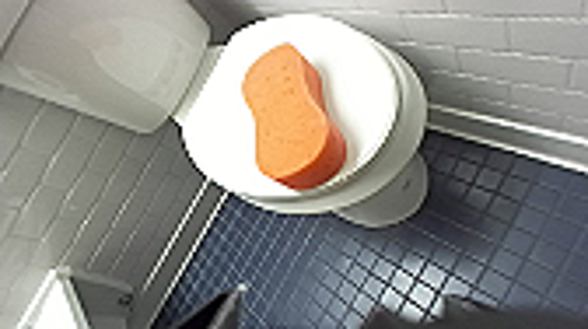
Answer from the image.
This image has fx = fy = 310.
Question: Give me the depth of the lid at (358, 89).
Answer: 45.2 centimetres

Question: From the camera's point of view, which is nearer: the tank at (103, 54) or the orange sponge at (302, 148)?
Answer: The orange sponge

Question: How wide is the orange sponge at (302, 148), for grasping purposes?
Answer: 10.7 centimetres

